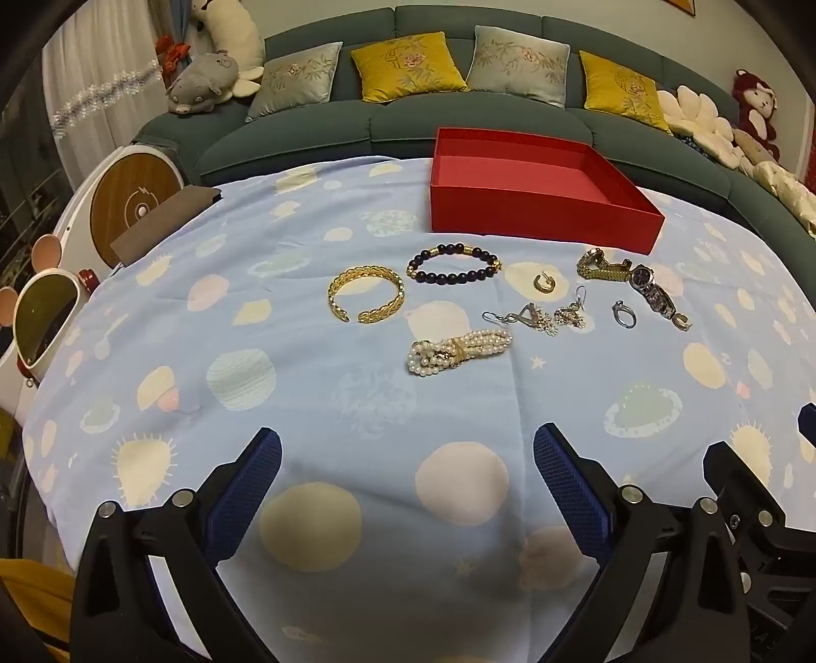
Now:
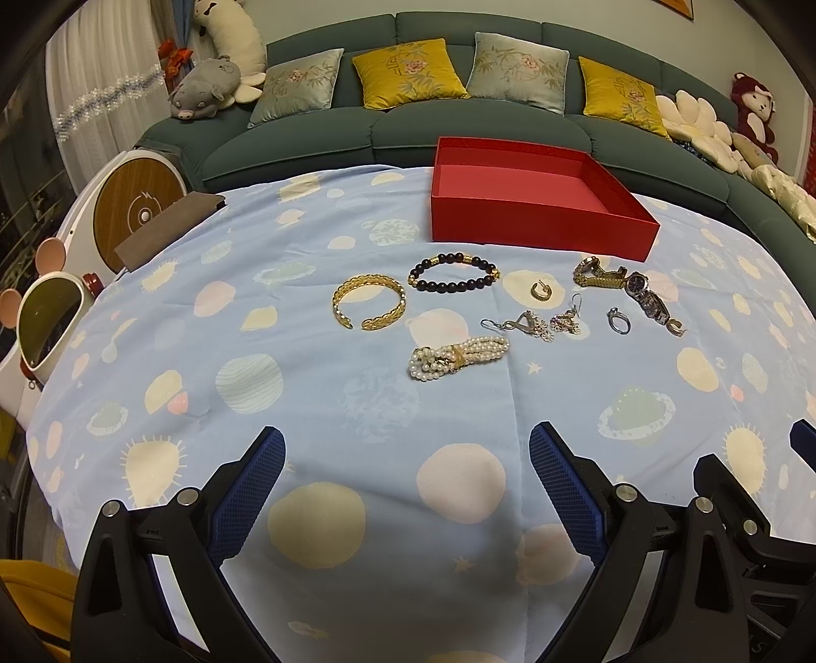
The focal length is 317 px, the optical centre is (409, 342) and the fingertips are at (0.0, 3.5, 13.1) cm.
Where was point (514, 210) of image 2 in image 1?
[515, 201]
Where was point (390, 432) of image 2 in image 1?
[386, 430]
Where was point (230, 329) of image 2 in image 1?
[223, 323]
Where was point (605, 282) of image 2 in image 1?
[609, 274]
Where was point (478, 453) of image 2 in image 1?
[479, 452]
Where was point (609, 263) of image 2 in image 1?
[613, 255]
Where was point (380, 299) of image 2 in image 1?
[377, 291]
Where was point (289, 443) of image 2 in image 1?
[285, 445]
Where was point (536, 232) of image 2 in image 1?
[538, 223]
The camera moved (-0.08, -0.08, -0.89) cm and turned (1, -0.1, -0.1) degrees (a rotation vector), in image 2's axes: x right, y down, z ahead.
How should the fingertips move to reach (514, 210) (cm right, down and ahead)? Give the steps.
Match in image 1: (515, 201)
Lens distortion: too large to triangulate
Depth: about 25.4 cm
Right of the camera: about 9.3 cm
Down from the camera: about -11.8 cm
Offset = (right, down, depth) - fingertips = (9.3, -11.8, 25.4) - (0.0, 3.5, 13.1) = (9.3, -15.3, 12.3) cm
Would closing now pinch that exact spot? no
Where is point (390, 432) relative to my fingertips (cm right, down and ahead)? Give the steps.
Match in image 1: (386, 430)
Lens distortion: small
With the camera's turn undone = (386, 430) rotated by (-1, 0.1, 0.1) degrees = (386, 436)
Parallax in x = 386 - 390 = -4 px, too small to triangulate
Depth: about 17.6 cm
Right of the camera = (x - centre x) * depth / focal length = (390 - 409) * 17.6 / 317 = -1.1 cm
Down from the camera = (y - centre y) * depth / focal length = (432 - 342) * 17.6 / 317 = 5.0 cm
Offset = (right, down, depth) - fingertips = (-1.1, 5.0, 17.6) - (0.0, 3.5, 13.1) = (-1.1, 1.5, 4.5) cm
Would closing now pinch that exact spot? no
